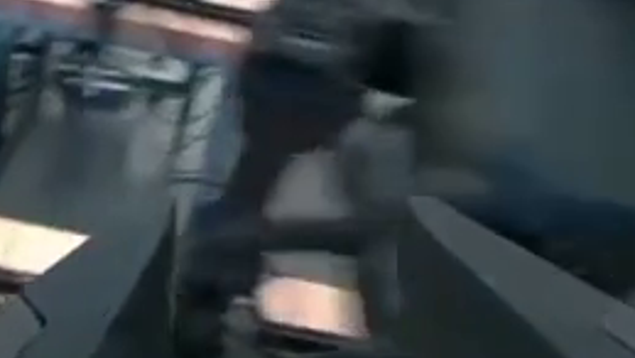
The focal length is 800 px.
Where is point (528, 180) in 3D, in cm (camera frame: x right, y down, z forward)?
(4.5, 0.0, 18.0)

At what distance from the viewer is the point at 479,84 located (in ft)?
0.620

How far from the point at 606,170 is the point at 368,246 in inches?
2.93

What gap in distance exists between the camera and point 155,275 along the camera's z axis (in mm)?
84

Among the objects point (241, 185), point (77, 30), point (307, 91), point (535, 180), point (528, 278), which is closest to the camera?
point (528, 278)

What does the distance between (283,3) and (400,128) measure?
27.3 centimetres

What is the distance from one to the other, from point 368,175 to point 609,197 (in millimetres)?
75

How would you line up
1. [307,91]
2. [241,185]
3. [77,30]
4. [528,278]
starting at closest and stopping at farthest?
[528,278]
[307,91]
[241,185]
[77,30]

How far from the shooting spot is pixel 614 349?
7.0 cm

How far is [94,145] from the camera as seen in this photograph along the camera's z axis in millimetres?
2677

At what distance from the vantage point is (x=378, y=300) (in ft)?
0.763

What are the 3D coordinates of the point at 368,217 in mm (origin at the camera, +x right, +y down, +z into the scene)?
(14, 10, 235)

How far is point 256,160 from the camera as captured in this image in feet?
1.912

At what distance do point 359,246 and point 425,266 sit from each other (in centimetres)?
14.1

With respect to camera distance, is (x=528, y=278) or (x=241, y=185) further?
(x=241, y=185)

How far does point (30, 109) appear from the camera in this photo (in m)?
2.697

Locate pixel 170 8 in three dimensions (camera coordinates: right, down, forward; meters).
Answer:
(-0.347, -0.401, 1.820)

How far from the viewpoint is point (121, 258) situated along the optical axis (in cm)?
8.3

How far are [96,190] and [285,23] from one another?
2.094 meters

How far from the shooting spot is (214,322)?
2.543 ft

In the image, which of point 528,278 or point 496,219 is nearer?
point 528,278

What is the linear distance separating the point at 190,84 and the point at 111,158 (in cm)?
52.0

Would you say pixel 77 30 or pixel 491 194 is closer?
pixel 491 194
